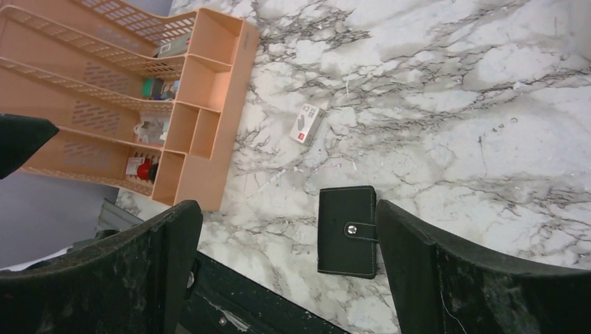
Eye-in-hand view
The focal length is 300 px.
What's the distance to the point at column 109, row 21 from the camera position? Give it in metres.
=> 0.573 m
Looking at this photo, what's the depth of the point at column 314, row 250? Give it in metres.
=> 0.399 m
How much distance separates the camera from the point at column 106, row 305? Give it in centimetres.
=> 7.7 cm
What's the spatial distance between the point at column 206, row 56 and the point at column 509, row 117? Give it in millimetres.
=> 448 mm
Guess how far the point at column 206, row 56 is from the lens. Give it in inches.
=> 20.2 in
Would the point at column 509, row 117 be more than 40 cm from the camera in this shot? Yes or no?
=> No
